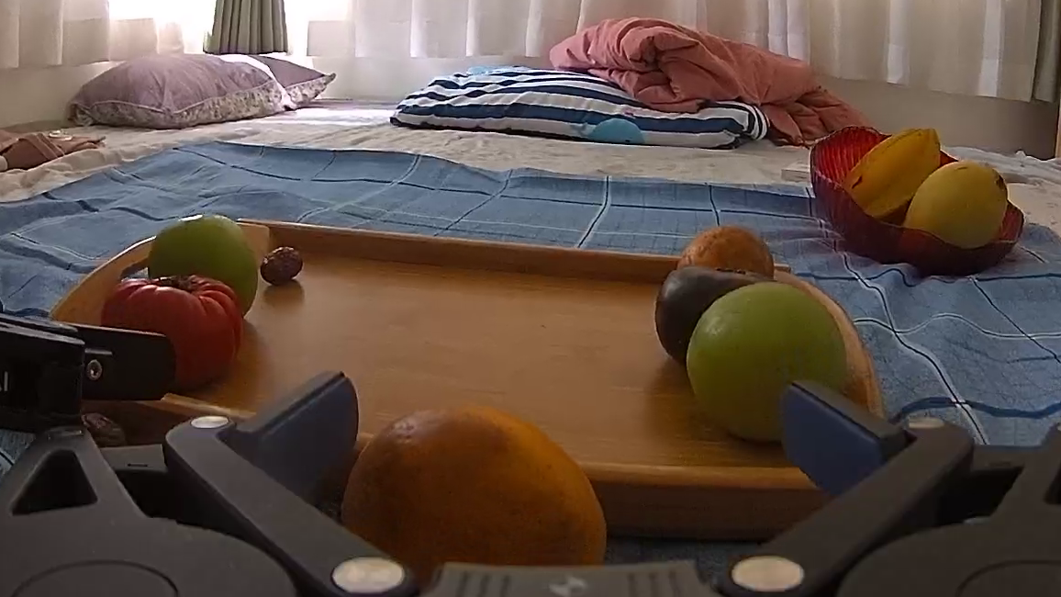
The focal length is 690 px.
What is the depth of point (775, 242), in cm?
56.5
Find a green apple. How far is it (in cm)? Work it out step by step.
Location: (760, 340)
Edges: (702, 409), (822, 305)
Size in the image = sqrt((822 - 702)**2 + (409 - 305)**2) = 159 px
Actual size ~ 5.8 cm
Distance from the camera = focal length * actual size / size in the image = 690 * 5.8 / 159 = 25.2 cm
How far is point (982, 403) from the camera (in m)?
0.269
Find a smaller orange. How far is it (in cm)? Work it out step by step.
Location: (729, 248)
Edges: (688, 244), (771, 254)
Size in the image = sqrt((771 - 688)**2 + (254 - 244)**2) = 84 px
Actual size ~ 4.6 cm
Distance from the camera = focal length * actual size / size in the image = 690 * 4.6 / 84 = 37.8 cm
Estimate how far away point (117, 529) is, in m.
0.055
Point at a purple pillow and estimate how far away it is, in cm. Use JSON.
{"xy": [153, 91], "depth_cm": 122.6}
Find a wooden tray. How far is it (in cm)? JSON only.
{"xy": [545, 335], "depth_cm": 33.6}
